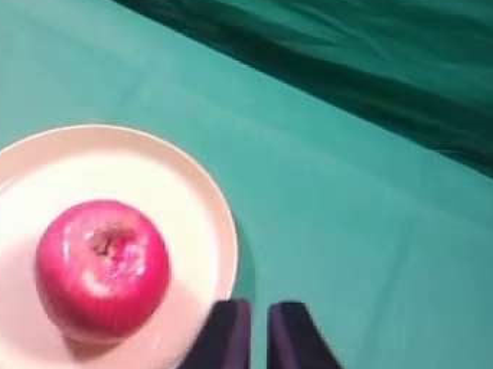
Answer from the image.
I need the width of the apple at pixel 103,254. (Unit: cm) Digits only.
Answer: 7.3
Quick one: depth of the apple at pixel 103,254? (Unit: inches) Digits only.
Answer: 15.3
